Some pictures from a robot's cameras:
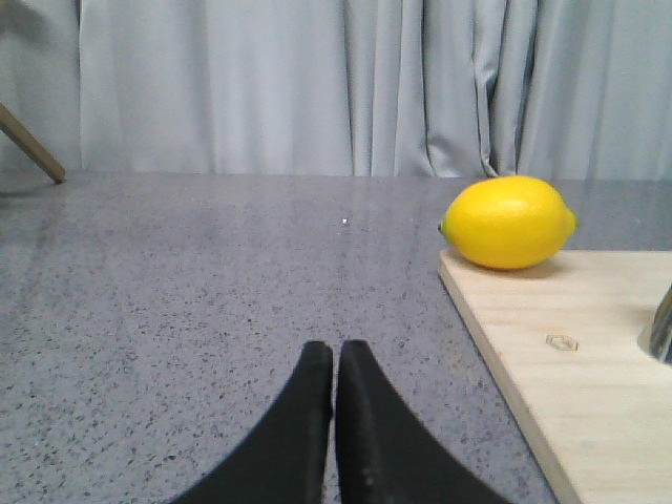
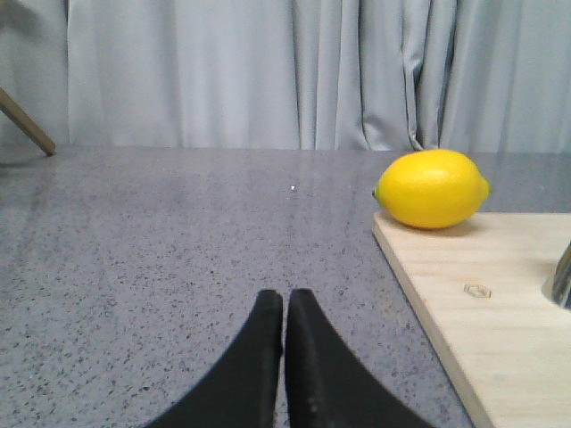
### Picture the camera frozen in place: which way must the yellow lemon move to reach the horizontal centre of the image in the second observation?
Left.

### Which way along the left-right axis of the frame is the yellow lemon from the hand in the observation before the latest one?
Right.

